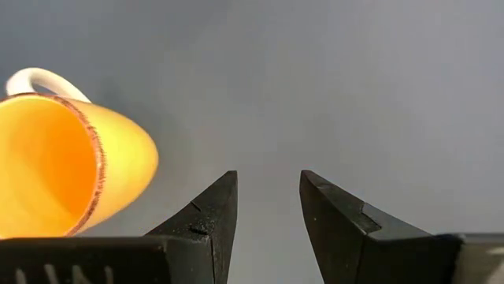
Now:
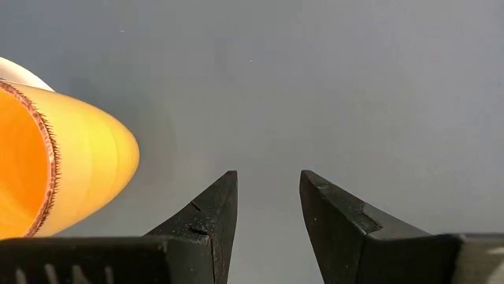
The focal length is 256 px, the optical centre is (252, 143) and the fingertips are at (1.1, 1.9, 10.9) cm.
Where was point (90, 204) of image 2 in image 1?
[121, 203]
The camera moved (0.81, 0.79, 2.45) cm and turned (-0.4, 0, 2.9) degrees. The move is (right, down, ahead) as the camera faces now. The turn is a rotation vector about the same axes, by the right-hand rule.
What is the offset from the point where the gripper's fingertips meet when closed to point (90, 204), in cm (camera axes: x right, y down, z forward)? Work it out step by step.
Same point in image 1: (121, 203)
Lens distortion: small
With the camera's turn undone = (121, 203) rotated by (0.4, 0, -2.9) degrees = (124, 208)
Parallax in x = 124 − 90 = 34 px
Pixels from centre = 124 − 252 = -128 px
Depth = (focal length × move right − pixels from centre × move ahead) ÷ parallax = (256 × 0.81 − (-128) × 2.45) ÷ 34 = (207.36 − (-313.6)) ÷ 34 = 520.96 ÷ 34 = 15.3 cm
Right of the camera = (x − centre x) × depth ÷ focal length = (90 − 252) × 15.3 ÷ 256 = -9.7 cm
Down from the camera = (y − centre y) × depth ÷ focal length = (204 − 143) × 15.3 ÷ 256 = 3.6 cm
Offset = (right, down, depth) − fingertips = (-9.7, 3.6, 15.3) − (1.1, 1.9, 10.9) = (-10.8, 1.7, 4.4) cm
Between the fingers? no
